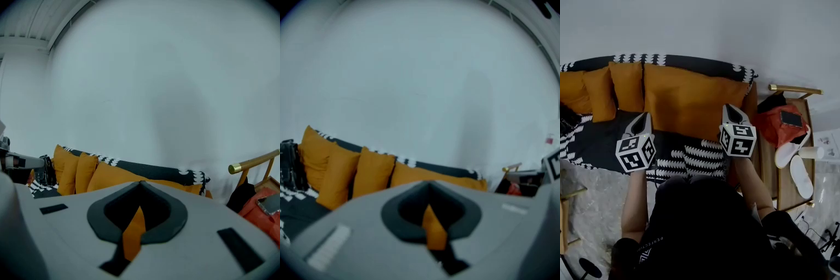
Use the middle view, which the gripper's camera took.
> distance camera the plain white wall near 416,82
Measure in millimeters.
387
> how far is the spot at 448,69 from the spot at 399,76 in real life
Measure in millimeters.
272
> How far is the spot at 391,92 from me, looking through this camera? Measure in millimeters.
403
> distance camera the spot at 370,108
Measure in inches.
16.7
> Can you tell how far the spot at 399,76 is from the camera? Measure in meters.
0.382
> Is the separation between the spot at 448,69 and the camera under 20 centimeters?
no
